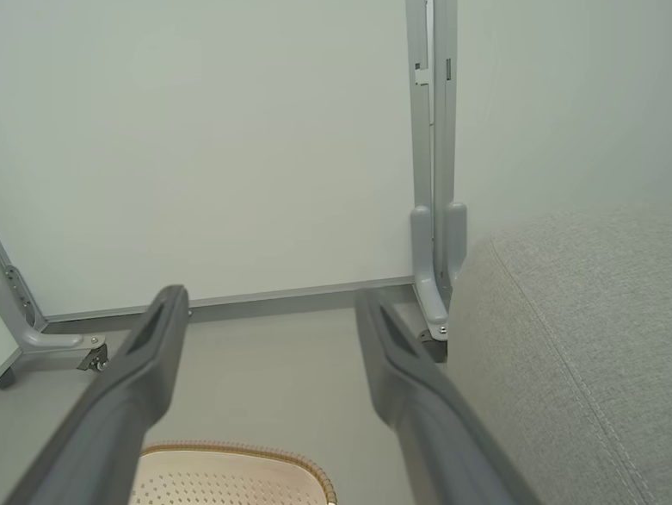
**Quick one: the seat at (635,342) nearer the lens than the point at (190,391)? Answer yes or no.**
Yes.

**Say whether the point at (71,213) is located less than 50 cm from the camera that shot this. Answer yes or no.**
No.

**Depth reading at the point at (544,335), in centimeters? Number only.**
38.5

**How far away from the viewer does the basket at (238,455) sit, in centimeters? Number only.**
50.5

**If you measured straight from the seat at (635,342) to the basket at (238,455) with a ruler, what would you get, in centimeters? Number only.**
41.6

**Tell me the distance from the camera to the point at (78,203). (in centimeters) Number only.**
85.8

**Checking: how far is the point at (132,271) from my camera right now, in centimeters? Number only.**
93.6

**I'd like the distance from the camera to the point at (206,280). (in centimeters) Number only.**
95.5

